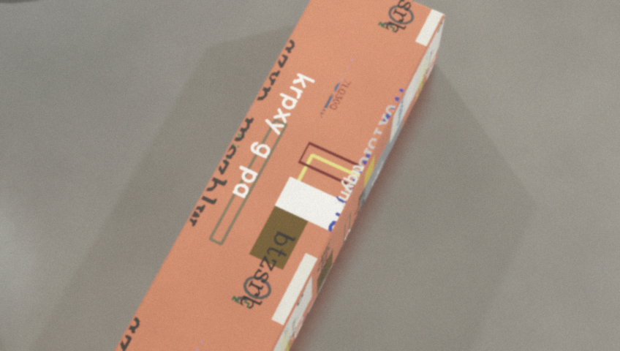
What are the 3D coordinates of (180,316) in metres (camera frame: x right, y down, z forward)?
(-0.043, 0.047, 0.422)

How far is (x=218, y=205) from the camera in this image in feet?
1.432

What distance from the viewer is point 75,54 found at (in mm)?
502

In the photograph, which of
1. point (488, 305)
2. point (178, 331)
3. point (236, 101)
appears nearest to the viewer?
point (178, 331)

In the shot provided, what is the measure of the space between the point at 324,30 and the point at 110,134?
94 mm

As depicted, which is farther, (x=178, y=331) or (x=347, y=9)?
(x=347, y=9)

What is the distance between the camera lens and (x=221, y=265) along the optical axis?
0.429 meters

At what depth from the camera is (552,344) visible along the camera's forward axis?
459mm

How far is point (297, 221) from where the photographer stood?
0.434 metres

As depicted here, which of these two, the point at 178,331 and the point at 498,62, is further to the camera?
the point at 498,62

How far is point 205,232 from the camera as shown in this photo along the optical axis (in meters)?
0.433

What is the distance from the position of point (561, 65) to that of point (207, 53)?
0.139 m

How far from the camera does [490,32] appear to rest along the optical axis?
505 millimetres

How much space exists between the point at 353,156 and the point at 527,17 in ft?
0.367

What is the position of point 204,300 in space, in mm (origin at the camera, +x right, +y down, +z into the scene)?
(-35, 41, 424)

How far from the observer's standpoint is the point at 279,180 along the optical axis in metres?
0.440

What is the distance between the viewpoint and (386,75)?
1.492ft

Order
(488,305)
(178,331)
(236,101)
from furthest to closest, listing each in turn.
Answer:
(236,101), (488,305), (178,331)

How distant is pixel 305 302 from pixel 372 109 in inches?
2.83

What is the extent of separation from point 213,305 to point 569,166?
0.498 ft

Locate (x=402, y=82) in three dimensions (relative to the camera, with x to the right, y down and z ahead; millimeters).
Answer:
(33, -33, 454)

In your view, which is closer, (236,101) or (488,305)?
(488,305)
